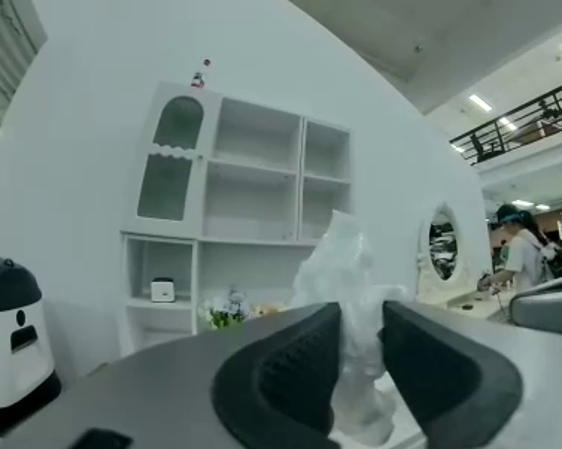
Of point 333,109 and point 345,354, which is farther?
point 333,109

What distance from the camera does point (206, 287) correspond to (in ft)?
3.717

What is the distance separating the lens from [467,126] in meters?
3.777

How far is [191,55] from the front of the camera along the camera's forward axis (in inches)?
45.91

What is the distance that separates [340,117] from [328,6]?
3699mm

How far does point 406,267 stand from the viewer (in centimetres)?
138.2

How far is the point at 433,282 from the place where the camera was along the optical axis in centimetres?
138.1

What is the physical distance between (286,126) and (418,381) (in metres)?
1.249

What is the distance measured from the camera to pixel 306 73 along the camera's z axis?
135.8 cm

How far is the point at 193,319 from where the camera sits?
2.880 feet

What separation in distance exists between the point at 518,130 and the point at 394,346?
4722 mm

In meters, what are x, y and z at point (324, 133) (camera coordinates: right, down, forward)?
(0.222, -0.509, 1.176)

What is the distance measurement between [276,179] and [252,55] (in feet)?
2.917

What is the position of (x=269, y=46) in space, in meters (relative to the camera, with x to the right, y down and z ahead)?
(-0.165, -1.200, 1.309)

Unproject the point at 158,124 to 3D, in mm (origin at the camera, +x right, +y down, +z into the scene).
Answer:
(-537, -392, 902)

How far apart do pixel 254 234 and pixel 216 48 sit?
1.169 meters

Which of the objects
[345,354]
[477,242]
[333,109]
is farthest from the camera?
[477,242]

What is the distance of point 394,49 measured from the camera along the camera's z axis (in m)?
3.540

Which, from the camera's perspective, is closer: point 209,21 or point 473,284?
point 209,21

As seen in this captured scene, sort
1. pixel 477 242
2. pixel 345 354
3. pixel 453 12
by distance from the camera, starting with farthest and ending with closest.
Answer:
pixel 453 12, pixel 477 242, pixel 345 354

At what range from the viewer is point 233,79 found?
1.221m

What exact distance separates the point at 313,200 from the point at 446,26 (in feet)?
16.327

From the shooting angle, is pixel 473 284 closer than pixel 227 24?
No
